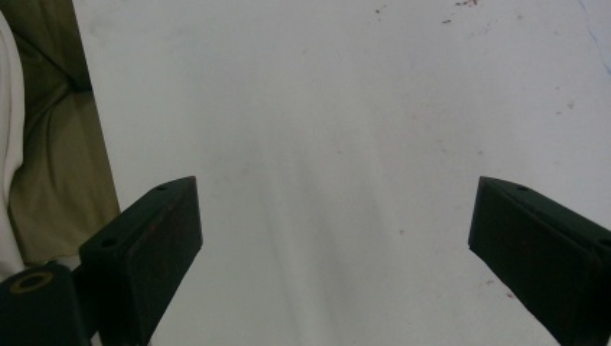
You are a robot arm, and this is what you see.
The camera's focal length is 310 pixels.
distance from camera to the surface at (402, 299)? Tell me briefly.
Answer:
18.0 centimeters, roughly.
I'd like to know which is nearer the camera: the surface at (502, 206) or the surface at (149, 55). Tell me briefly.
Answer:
The surface at (502, 206), by the look of it.
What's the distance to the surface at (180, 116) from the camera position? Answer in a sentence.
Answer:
It's 19.6 centimeters away.
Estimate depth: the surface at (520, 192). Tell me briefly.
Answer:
Approximately 8.2 centimeters.
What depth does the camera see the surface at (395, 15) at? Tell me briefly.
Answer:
Maybe 18.9 centimeters.
